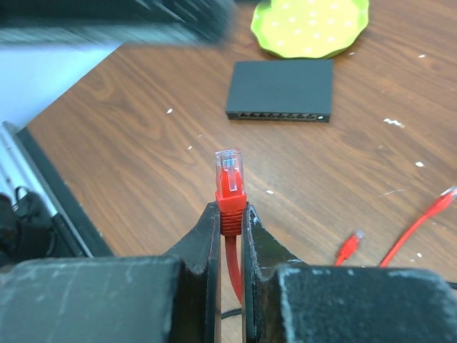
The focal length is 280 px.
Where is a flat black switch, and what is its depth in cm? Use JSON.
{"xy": [280, 88], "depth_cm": 43.4}
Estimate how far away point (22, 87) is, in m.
0.55
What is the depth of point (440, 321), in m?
0.03
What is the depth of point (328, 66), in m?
0.43
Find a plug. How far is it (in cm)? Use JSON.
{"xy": [230, 174], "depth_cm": 12.5}
